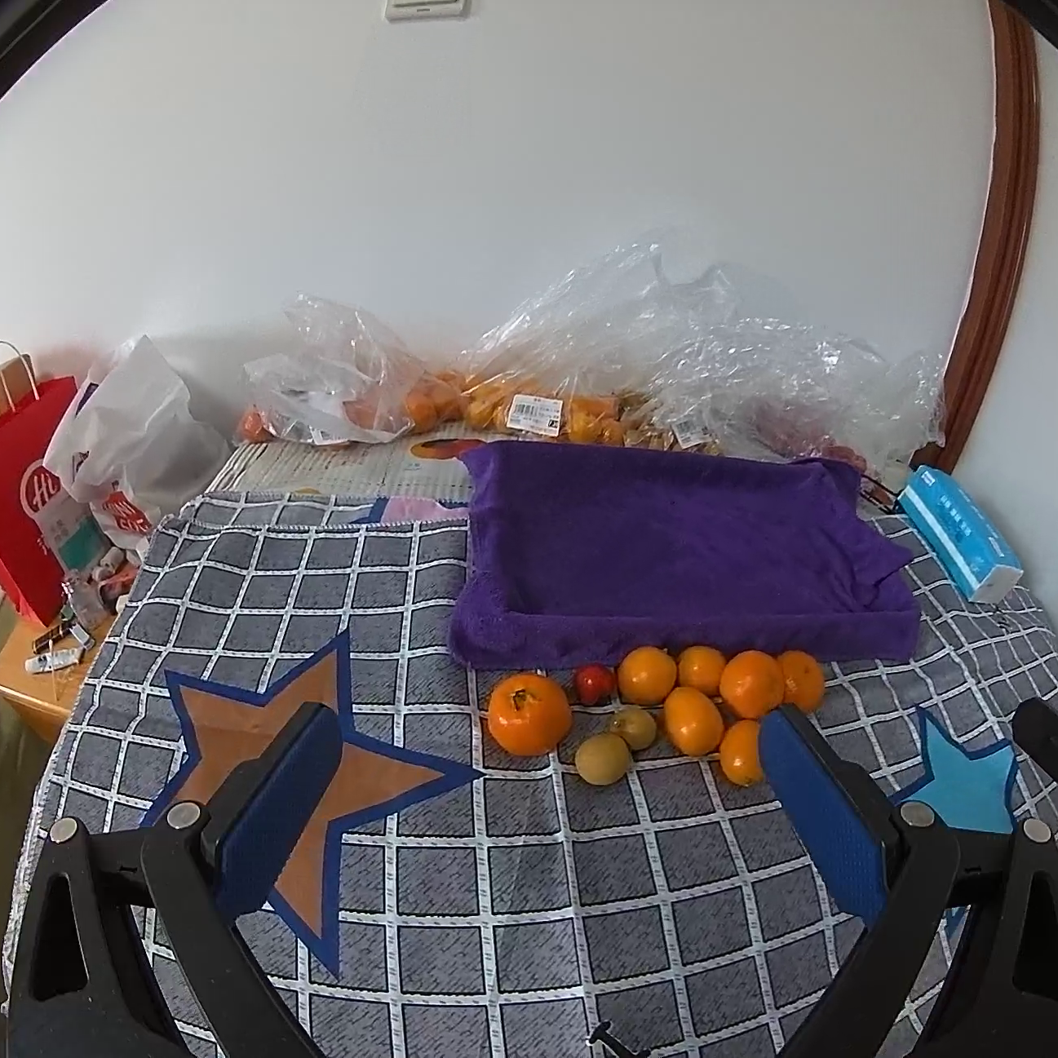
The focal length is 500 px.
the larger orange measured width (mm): 43
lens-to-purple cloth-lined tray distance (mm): 405
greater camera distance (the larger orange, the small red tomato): small red tomato
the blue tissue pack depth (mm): 384
